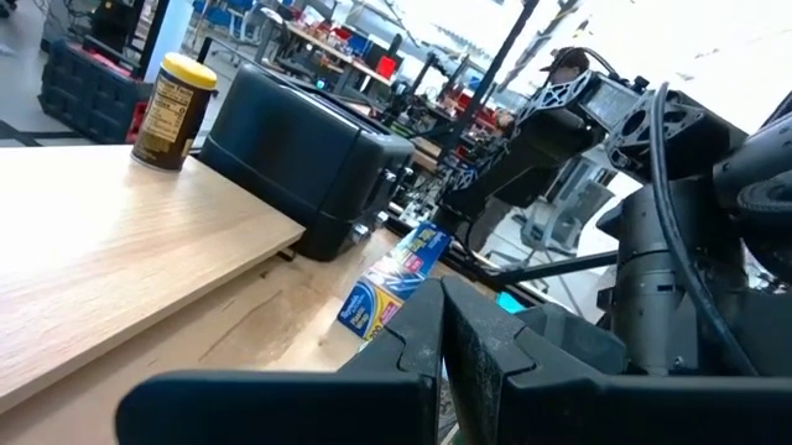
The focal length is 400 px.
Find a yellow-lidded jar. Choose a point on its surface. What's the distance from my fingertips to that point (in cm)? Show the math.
Where the fingertips would meet: pixel (436, 295), depth ≈ 11.0 cm
Yellow-lidded jar: pixel (186, 82), depth ≈ 38.8 cm
Ahead = object depth - fingertip depth = 38.8 - 11.0 = 27.8 cm
Right of the fingertips ≈ -21.7 cm
Down from the fingertips ≈ -15.9 cm
Straight-line distance = sqrt(ahead^2 + right^2 + down^2) = sqrt(27.8^2 + (-21.7)^2 + (-15.9)^2) = 38.7 cm
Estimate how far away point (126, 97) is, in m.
2.127
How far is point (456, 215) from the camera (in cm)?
74.8
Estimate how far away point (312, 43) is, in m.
4.203
